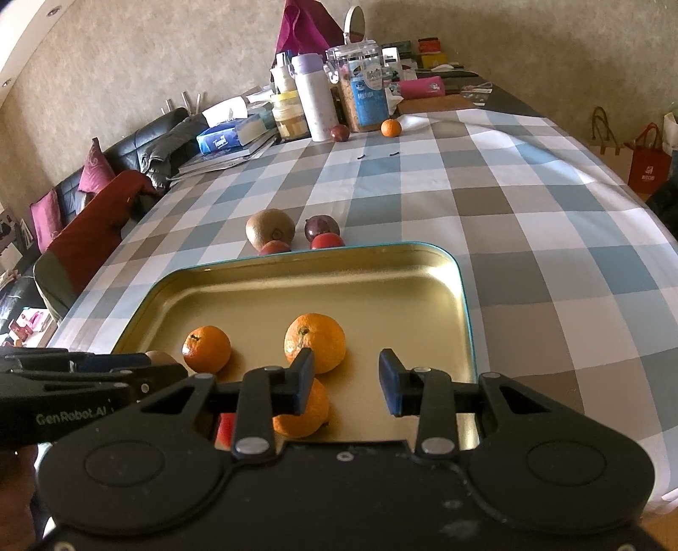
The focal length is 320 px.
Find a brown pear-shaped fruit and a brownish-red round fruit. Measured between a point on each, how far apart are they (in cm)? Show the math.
Brown pear-shaped fruit: pixel (271, 224), depth ≈ 32.6 cm
Brownish-red round fruit: pixel (326, 240), depth ≈ 29.7 cm
Difference across the image ≈ 6.3 cm
Depth difference = 32.6 - 29.7 = 2.9 cm
Straight-line distance = √(difference across the image² + depth difference²) = √(6.3² + 2.9²) = 6.9 cm
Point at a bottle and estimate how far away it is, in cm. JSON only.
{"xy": [309, 73], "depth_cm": 52.9}
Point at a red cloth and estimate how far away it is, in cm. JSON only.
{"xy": [85, 243], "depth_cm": 51.3}
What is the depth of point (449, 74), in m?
1.02
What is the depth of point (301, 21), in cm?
79.2
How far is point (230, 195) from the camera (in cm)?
52.3
